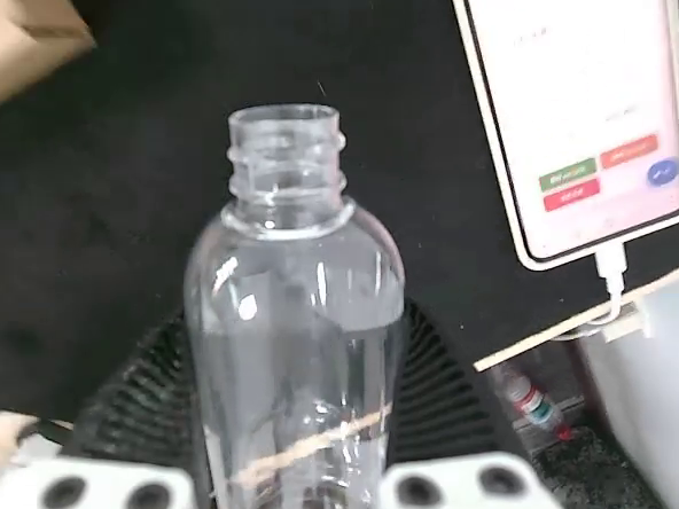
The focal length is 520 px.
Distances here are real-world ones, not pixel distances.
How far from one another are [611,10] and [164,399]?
0.200m

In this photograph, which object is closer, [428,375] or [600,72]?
[428,375]

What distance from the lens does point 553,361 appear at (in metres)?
1.482

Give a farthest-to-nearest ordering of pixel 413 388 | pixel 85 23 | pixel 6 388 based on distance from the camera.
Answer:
1. pixel 6 388
2. pixel 85 23
3. pixel 413 388

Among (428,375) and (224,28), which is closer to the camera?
(428,375)

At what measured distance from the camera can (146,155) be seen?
0.677ft

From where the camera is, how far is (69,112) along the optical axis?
0.198m

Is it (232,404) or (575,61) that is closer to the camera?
(232,404)

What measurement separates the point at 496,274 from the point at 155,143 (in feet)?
0.516

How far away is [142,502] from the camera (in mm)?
76

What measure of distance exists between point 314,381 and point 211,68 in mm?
137

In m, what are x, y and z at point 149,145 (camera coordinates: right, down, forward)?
(-0.076, -0.044, 0.205)

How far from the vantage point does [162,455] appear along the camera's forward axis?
88 millimetres

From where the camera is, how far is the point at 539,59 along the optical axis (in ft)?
0.647

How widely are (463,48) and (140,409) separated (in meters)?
0.170

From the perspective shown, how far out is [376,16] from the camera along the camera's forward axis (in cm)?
19.1

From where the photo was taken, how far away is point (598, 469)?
1350 mm

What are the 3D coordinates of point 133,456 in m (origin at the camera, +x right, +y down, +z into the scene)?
(-0.034, 0.033, 0.085)

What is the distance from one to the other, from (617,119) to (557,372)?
1.426 m

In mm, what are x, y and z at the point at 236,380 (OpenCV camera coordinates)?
(-21, 26, 107)

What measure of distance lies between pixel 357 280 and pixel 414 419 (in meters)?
0.029

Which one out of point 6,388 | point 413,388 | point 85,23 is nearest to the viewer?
point 413,388

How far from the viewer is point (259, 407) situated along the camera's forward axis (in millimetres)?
108
